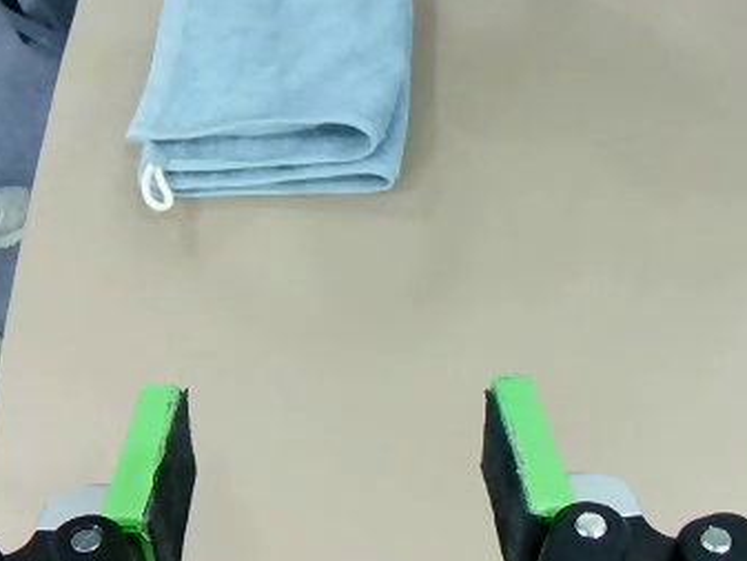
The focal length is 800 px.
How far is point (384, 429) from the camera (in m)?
0.440
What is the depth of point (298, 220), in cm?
49.7
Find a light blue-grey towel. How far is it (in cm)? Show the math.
Location: (280, 74)
Edge pixels: (147, 87), (409, 77)
Span in the image = √((409 - 147)² + (87 - 77)²) = 262 px
True span ≈ 17.7 cm
Distance from the camera = focal length · true span / span in the image = 800 · 17.7 / 262 = 54.0 cm
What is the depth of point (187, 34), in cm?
55.4
